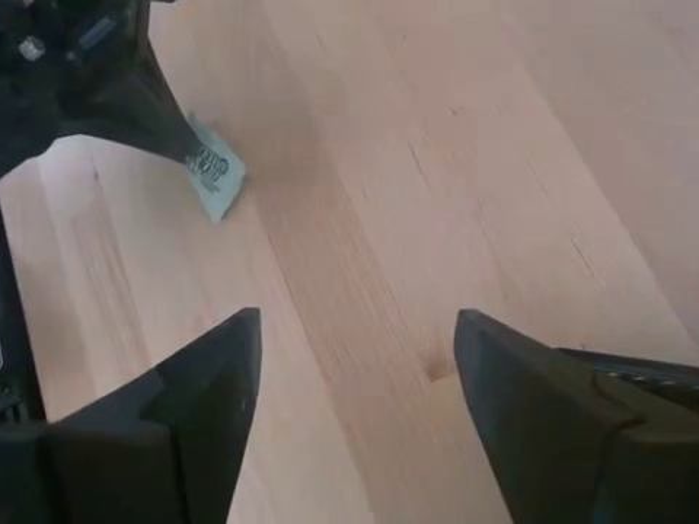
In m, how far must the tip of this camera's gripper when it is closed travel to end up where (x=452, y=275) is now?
0.109

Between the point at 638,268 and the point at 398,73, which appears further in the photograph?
the point at 398,73

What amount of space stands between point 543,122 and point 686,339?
3.90 inches

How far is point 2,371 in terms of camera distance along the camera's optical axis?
0.273m

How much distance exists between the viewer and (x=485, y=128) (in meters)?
0.212

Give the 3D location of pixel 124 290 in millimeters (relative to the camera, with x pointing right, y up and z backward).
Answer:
(-132, -17, -267)

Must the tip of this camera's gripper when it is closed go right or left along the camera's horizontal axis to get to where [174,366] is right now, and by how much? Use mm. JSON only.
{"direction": "left", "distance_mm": 31}

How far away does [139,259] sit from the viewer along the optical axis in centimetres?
26.7

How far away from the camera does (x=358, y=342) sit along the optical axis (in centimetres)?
22.0

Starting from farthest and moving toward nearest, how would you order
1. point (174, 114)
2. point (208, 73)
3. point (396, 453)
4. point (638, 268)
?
point (208, 73), point (174, 114), point (396, 453), point (638, 268)

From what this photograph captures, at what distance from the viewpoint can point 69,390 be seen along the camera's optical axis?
27.3 centimetres

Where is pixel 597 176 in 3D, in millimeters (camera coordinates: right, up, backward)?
(99, 34, -196)

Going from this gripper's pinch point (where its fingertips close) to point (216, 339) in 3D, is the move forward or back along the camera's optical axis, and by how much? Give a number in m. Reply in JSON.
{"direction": "back", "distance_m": 0.021}

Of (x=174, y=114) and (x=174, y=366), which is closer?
(x=174, y=366)

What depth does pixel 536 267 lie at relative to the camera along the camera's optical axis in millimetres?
200

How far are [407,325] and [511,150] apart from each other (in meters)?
0.088

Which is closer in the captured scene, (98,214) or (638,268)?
(638,268)

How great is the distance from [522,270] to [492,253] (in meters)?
0.013

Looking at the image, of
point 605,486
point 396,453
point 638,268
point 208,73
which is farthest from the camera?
point 208,73

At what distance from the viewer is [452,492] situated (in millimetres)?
200

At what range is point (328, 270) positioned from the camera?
228 millimetres

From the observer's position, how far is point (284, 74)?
0.815ft

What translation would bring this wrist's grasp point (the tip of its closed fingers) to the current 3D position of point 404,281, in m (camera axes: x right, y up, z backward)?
(0.022, 0.009, -0.106)

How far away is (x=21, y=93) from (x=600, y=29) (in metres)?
0.222

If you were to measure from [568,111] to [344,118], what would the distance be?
0.099 metres

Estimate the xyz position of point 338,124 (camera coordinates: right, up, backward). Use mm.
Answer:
(-6, 68, -235)

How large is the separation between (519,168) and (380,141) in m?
0.063
